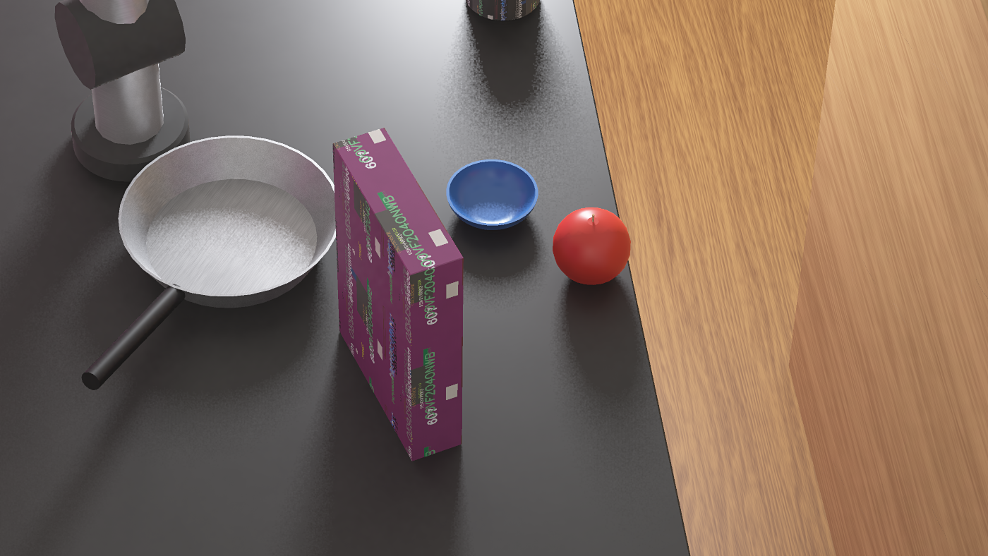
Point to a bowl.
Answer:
(492, 194)

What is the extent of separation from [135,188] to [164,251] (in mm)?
78

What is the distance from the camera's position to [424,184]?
3433 millimetres

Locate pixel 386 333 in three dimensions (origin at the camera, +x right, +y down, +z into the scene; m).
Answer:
(-0.108, 0.056, 3.105)

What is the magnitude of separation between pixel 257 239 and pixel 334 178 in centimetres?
28.3

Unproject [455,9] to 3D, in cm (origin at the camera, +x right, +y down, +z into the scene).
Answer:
(-4.5, -31.5, 362.6)

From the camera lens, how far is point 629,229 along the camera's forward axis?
456.3 centimetres

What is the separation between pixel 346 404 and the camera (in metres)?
3.22

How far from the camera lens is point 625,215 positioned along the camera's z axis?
15.033 ft

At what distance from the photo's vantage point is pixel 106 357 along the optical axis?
3163 mm

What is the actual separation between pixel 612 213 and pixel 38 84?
2.296ft

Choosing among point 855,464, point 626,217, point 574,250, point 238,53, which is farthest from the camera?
point 626,217

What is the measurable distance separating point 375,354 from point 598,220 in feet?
0.97

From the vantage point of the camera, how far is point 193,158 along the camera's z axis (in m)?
3.41

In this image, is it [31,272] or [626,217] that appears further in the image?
[626,217]

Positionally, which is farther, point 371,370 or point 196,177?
point 196,177

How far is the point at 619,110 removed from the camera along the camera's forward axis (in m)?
4.73

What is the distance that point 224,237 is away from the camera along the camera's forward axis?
3369mm
